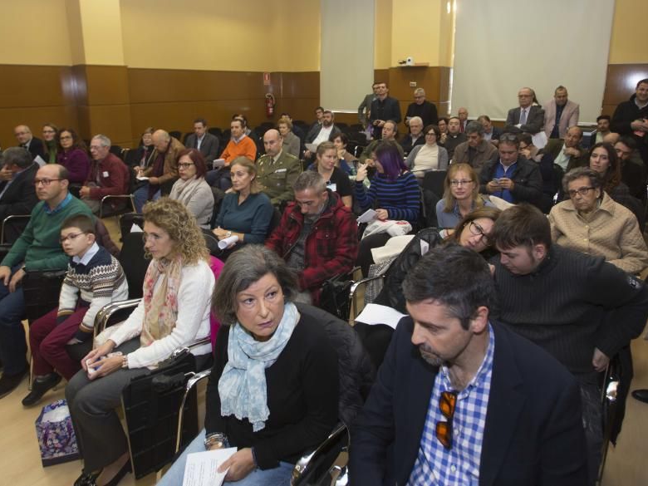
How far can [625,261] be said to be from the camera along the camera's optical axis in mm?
2690

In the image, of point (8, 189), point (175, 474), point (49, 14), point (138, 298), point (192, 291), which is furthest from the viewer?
point (49, 14)

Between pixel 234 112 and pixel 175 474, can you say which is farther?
pixel 234 112

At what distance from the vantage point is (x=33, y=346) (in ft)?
10.2

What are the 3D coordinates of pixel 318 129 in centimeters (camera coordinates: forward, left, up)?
(862, 9, 193)

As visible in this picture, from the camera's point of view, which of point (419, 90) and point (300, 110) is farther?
point (300, 110)

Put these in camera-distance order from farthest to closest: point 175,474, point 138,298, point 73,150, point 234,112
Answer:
1. point 234,112
2. point 73,150
3. point 138,298
4. point 175,474

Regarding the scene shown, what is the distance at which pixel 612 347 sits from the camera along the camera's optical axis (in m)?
1.91

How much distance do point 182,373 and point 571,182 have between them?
228 centimetres

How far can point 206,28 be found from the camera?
1103cm

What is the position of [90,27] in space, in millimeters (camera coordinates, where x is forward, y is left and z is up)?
(8802, 3959, 3666)

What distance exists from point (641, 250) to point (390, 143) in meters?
2.32

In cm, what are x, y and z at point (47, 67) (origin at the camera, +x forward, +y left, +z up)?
(880, 466, 296)

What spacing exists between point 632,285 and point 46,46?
964 cm

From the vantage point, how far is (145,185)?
618 cm

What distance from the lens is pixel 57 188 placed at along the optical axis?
3.40m

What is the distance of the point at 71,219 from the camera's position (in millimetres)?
2930

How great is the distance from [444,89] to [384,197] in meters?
6.46

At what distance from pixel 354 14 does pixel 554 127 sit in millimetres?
5523

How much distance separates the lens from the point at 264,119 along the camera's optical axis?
12628 mm

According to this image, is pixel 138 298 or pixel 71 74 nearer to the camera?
pixel 138 298

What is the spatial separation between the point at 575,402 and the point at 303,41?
12.2m

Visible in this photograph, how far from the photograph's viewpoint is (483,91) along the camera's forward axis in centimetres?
990
